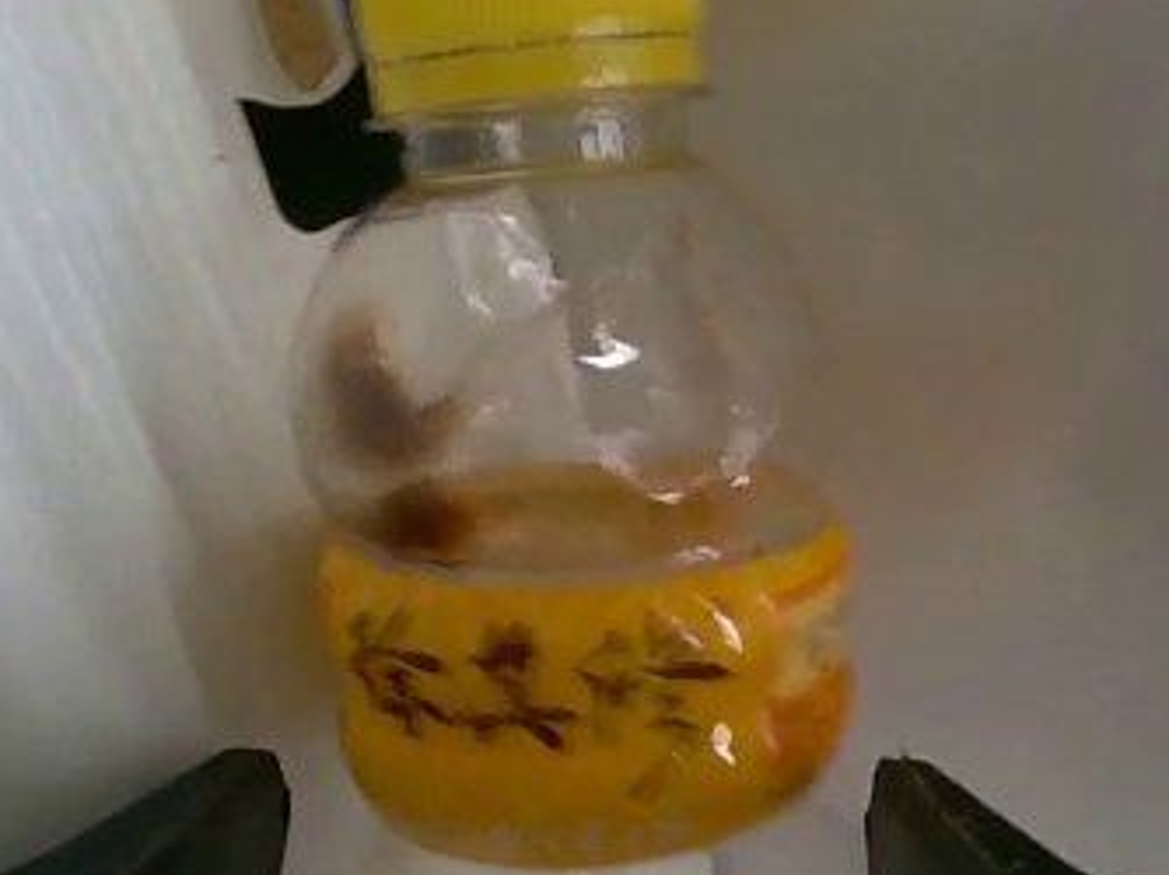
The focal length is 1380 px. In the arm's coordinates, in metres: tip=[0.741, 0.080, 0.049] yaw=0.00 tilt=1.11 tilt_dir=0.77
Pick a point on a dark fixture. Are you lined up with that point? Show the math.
Dark fixture: at (337, 162)
Going straight down, the gripper lands at: (568, 783)
Offset right in the image ~ -0.005 m
Offset up in the image ~ 0.066 m
Image right, in the arm's axes = (cos(yaw), sin(yaw)) = (cos(0.00), sin(0.00)) = (1.000, 0.000)
Image up, in the arm's axes = (-sin(yaw), cos(yaw)) = (0.000, 1.000)
Move = offset right * image right + offset up * image up = -0.005 * (1.000, 0.000) + 0.066 * (0.000, 1.000) = (-0.005, 0.066) m
New position = tip + move = (0.741, 0.080) + (-0.005, 0.066) = (0.736, 0.146) m
Length of the move = sqrt((-0.005)**2 + 0.066**2) = 0.066 m
Lined up (within 0.02 m)? 0.066 >= 0.02, so no
